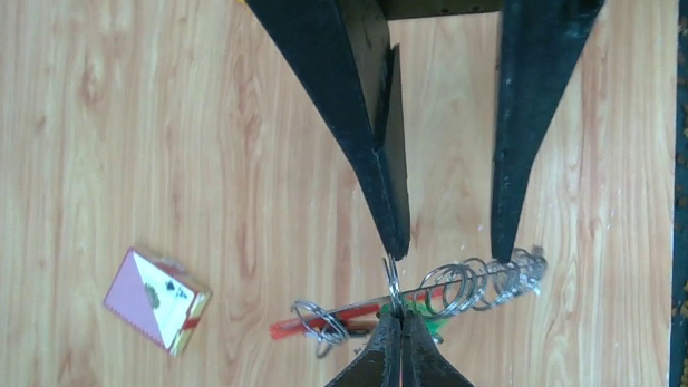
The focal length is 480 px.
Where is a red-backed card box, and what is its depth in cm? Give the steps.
Location: (156, 296)
Edge pixels: (119, 268), (196, 325)
Apparent size = sqrt((196 - 119)^2 + (325 - 268)^2) = 96 px
Actual size ≈ 9.5 cm
Depth = focal length * actual size / apparent size = 480 * 9.5 / 96 = 47.5 cm
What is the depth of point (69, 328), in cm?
49.7
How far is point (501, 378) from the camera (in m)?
0.39
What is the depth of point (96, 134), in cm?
49.3
